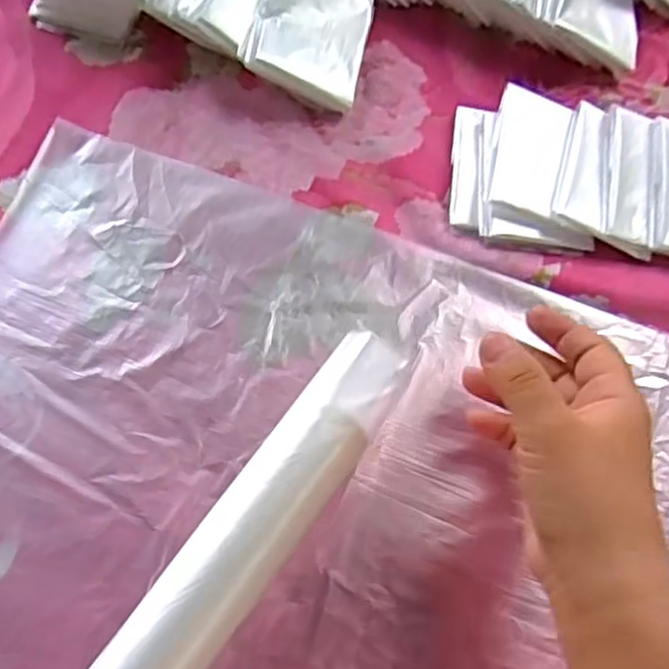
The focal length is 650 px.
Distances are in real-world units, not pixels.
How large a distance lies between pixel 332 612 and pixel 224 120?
0.969ft

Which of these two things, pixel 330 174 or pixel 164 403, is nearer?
pixel 164 403

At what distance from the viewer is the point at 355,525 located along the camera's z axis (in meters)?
0.316

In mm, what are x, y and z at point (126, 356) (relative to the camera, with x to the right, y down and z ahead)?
(-113, 13, 345)

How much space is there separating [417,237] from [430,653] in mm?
228

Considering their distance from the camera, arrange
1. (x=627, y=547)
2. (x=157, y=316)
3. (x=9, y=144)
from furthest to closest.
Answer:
1. (x=9, y=144)
2. (x=157, y=316)
3. (x=627, y=547)

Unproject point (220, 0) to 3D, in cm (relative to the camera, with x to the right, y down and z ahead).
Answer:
(-7.0, -18.8, 42.2)

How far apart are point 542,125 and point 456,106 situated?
5.1 centimetres

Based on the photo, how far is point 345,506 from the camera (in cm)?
32.1

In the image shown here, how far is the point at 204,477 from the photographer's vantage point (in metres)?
0.321

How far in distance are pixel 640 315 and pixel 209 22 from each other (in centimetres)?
29.8

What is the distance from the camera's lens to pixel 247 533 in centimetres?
27.2

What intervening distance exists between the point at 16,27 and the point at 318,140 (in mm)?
207

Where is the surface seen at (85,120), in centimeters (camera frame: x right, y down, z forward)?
(-15.2, -12.4, 41.3)

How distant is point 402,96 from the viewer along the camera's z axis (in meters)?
0.440

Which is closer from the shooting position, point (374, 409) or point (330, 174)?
point (374, 409)

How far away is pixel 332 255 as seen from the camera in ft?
1.263

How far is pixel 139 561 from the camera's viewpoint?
0.973 feet

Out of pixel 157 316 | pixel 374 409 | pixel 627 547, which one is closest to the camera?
pixel 627 547

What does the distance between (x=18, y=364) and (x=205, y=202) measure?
140mm

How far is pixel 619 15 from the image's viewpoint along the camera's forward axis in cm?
46.7

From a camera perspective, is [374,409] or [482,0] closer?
[374,409]

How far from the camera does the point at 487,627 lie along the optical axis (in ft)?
0.983
